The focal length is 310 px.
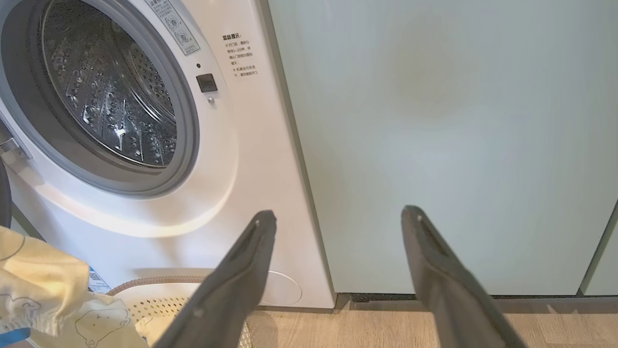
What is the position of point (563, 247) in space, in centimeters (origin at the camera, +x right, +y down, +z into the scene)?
(38.1, 11.2, 42.0)

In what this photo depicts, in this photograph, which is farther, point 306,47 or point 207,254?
point 207,254

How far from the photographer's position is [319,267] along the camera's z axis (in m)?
0.544

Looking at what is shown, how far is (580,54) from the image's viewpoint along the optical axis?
0.290 metres

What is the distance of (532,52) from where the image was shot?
0.300m

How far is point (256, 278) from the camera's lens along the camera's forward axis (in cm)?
8.7

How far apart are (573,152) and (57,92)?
0.774 m

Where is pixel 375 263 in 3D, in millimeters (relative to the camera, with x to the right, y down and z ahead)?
(111, 153, 512)

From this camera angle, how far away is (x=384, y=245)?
0.485 metres

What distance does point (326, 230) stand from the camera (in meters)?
0.490

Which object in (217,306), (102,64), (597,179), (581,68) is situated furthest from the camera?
(102,64)

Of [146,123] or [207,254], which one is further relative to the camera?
[207,254]

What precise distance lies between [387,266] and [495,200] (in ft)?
0.670

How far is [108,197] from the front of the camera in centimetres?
58.7

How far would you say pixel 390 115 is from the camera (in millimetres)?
369

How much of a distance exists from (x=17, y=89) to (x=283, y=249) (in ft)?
1.595

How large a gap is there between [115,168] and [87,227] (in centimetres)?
15.0

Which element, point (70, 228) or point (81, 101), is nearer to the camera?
point (81, 101)

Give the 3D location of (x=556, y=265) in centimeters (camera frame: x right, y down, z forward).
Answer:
(38.8, 14.4, 43.9)

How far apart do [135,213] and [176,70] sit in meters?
0.310

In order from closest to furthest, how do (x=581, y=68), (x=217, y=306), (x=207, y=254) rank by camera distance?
(x=217, y=306) < (x=581, y=68) < (x=207, y=254)

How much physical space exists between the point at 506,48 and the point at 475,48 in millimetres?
32

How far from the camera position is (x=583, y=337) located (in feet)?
1.572
